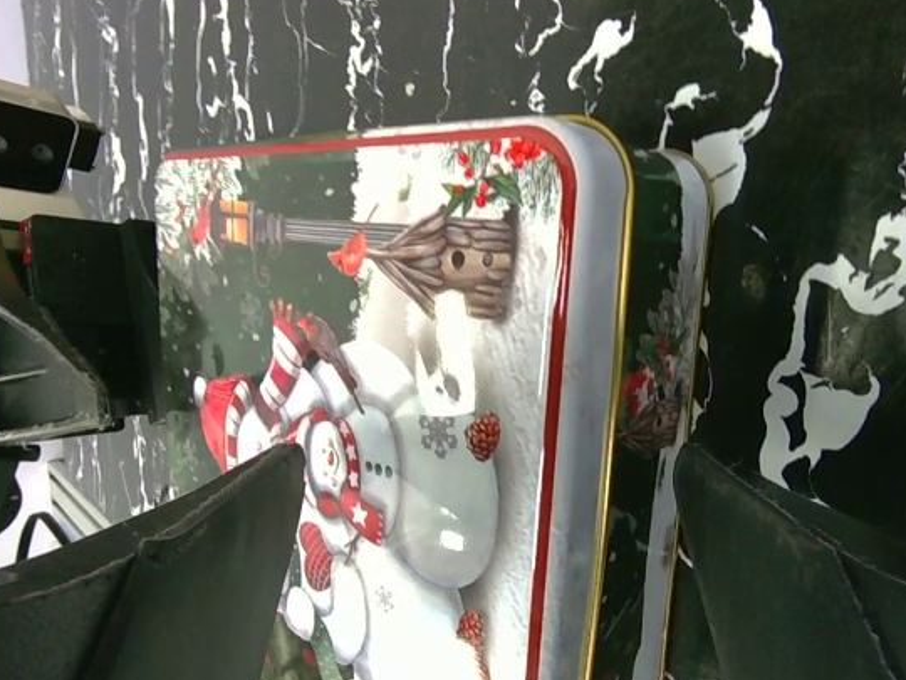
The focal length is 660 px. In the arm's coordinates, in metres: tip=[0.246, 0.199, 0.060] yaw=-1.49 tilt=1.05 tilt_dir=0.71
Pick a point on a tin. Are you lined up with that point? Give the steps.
Tin: pixel (452, 309)
Spot straight below the gripper: (487, 460)
Gap right in the picture ≈ 0.005 m (measured in the arm's xy plane; from this camera angle, the point appears left of the landing spot)
Gap up in the picture ≈ 0.034 m
Picture right, in the arm's axes = (cos(yaw), sin(yaw)) = (cos(-1.49), sin(-1.49)) = (0.081, -0.997)
Picture up, in the arm's axes = (-sin(yaw), cos(yaw)) = (0.997, 0.081)
Move = gap right * picture right + gap up * picture up = 0.005 * (0.081, -0.997) + 0.034 * (0.997, 0.081) = (0.034, -0.002) m
Target = tip + move = (0.246, 0.199) + (0.034, -0.002) = (0.280, 0.197) m
Length of the move = sqrt(0.034^2 + (-0.002)^2) = 0.034 m
Lined up (within 0.02 m)? 0.034 >= 0.02, so no
